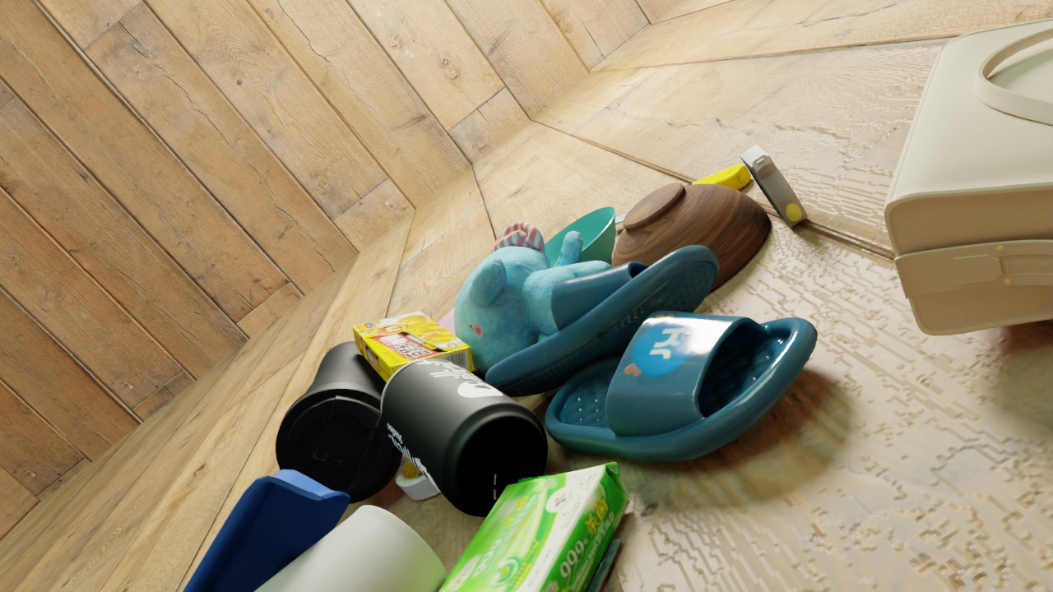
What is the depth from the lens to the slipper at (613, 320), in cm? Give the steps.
Edge pixels: (484, 379), (712, 251)
Real size across the view ≈ 19.7 cm
Size in pixels = √((712 - 484)² + (379 - 251)²) = 261 px
Focal length ≈ 750 px
Distance from the camera = focal length · real size / size in pixels = 750 · 19.7 / 261 = 56.6 cm
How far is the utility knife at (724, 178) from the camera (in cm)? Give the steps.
Edge pixels: (618, 225), (750, 173)
Real size across the view ≈ 15.1 cm
Size in pixels = √((750 - 618)² + (225 - 173)²) = 142 px
Distance from the camera = focal length · real size / size in pixels = 750 · 15.1 / 142 = 79.8 cm
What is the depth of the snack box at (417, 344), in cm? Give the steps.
Edge pixels: (358, 350), (462, 340)
Real size across the view ≈ 9.9 cm
Size in pixels = √((462 - 358)² + (350 - 340)²) = 104 px
Distance from the camera = focal length · real size / size in pixels = 750 · 9.9 / 104 = 71.4 cm
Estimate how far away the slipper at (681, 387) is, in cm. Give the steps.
Edge pixels: (546, 428), (816, 330)
Real size across the view ≈ 17.9 cm
Size in pixels = √((816 - 546)² + (428 - 330)²) = 287 px
Distance from the camera = focal length · real size / size in pixels = 750 · 17.9 / 287 = 46.8 cm
